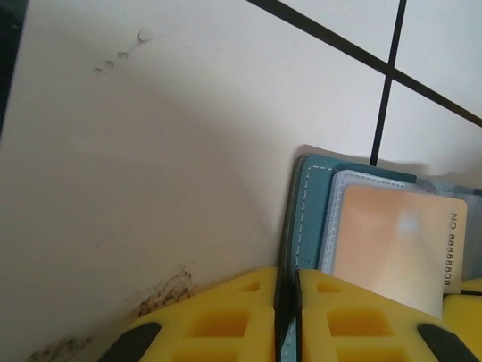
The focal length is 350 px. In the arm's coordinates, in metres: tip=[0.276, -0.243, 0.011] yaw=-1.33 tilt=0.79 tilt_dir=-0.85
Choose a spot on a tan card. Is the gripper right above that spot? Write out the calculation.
Tan card: at (399, 248)
Going straight down, the gripper lands at: (288, 285)
Gap right in the picture ≈ 0.039 m
Gap up in the picture ≈ 0.003 m
Picture right, in the arm's axes = (cos(yaw), sin(yaw)) = (cos(-1.33), sin(-1.33)) = (0.238, -0.971)
Picture up, in the arm's axes = (-sin(yaw), cos(yaw)) = (0.971, 0.238)
Move = gap right · picture right + gap up · picture up = 0.039 · (0.238, -0.971) + 0.003 · (0.971, 0.238) = (0.012, -0.037) m
Goal = tip + move = (0.276, -0.243) + (0.012, -0.037) = (0.288, -0.280) m
Distance to move = √(0.012² + (-0.037)²) = 0.039 m
Lined up (within 0.02 m)? 0.039 ≥ 0.02, so no
